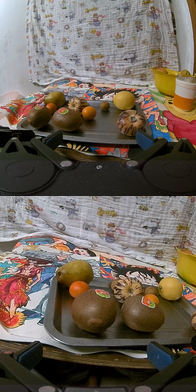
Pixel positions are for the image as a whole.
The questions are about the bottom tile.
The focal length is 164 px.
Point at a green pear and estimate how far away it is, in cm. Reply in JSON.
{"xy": [74, 273], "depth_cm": 27.8}
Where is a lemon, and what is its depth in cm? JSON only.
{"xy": [170, 288], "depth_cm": 33.5}
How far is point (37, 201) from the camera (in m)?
0.488
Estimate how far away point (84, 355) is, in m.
0.186
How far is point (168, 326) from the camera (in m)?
0.260
